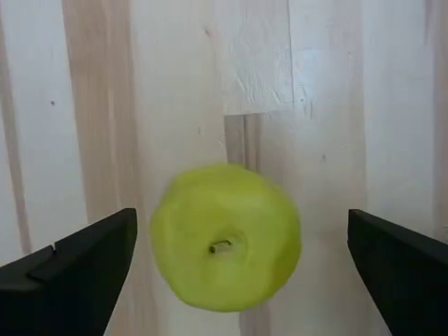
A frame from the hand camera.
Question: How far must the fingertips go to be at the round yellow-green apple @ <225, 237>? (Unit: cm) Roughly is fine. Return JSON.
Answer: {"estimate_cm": 2}

